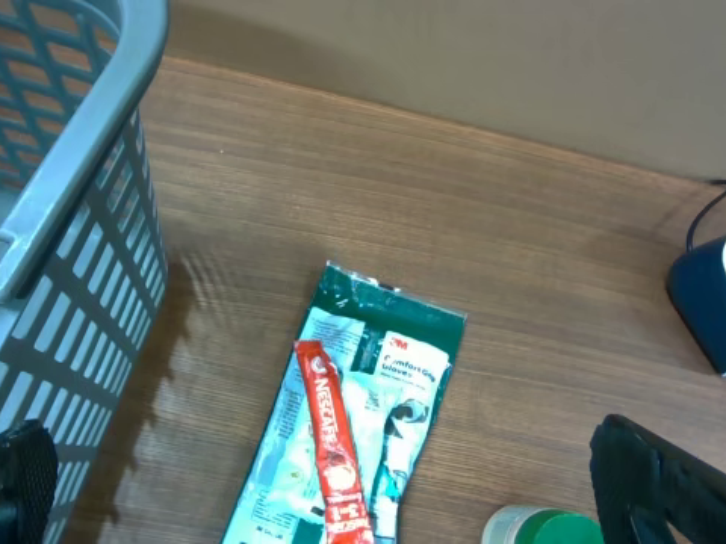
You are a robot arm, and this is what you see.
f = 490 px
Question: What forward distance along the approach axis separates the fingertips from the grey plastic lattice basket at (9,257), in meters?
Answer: 0.072

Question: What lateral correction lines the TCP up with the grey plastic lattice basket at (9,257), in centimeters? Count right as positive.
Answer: -10.4

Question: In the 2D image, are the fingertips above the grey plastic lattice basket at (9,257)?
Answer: no

